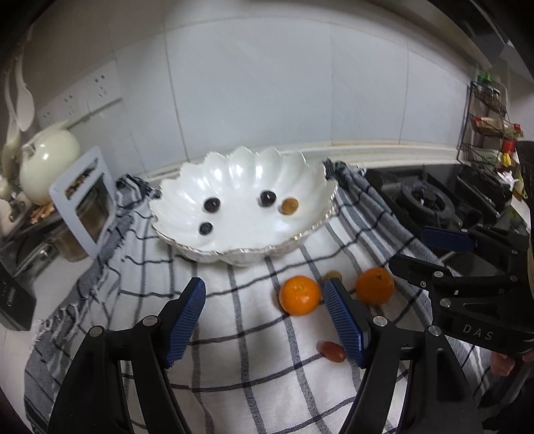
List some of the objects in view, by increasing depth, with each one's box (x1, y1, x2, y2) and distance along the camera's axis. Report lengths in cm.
checkered cloth: [25, 162, 494, 434]; 17.3 cm
dark purple grape: [199, 222, 213, 235]; 30.6 cm
dark purple grape: [204, 197, 220, 213]; 33.5 cm
dark purple grape: [260, 190, 276, 207]; 34.1 cm
white scalloped bowl: [150, 147, 337, 265]; 35.6 cm

